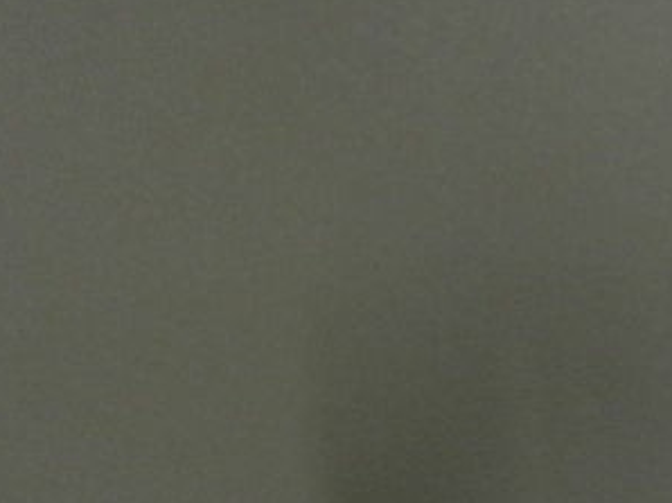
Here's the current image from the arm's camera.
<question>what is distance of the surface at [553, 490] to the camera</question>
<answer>The surface at [553, 490] sits 17.5 centimetres from the camera.</answer>
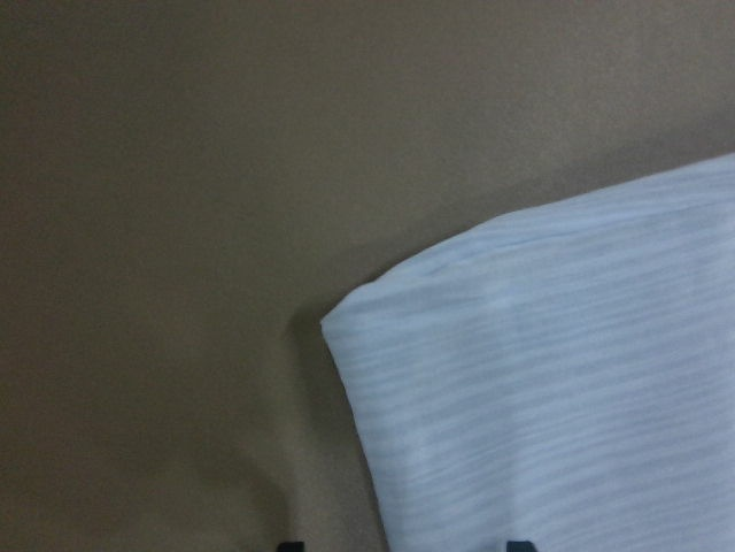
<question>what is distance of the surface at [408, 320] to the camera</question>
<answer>The surface at [408, 320] sits 15.9 centimetres from the camera.</answer>
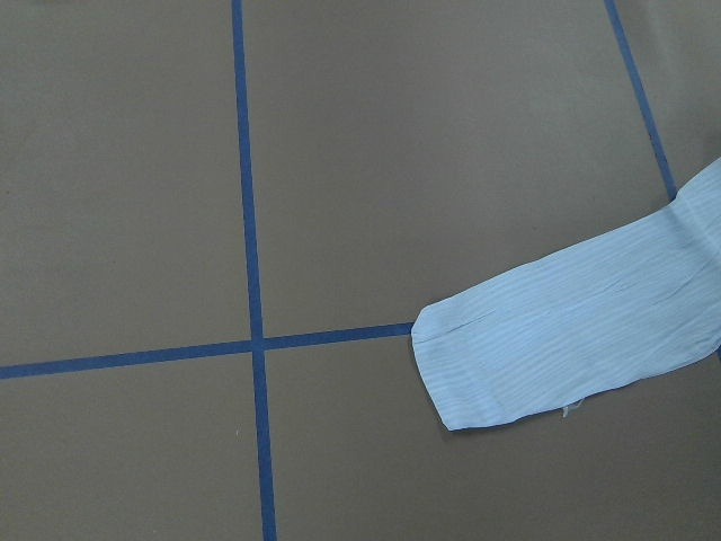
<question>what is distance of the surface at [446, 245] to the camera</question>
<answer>The surface at [446, 245] sits 47.5 centimetres from the camera.</answer>
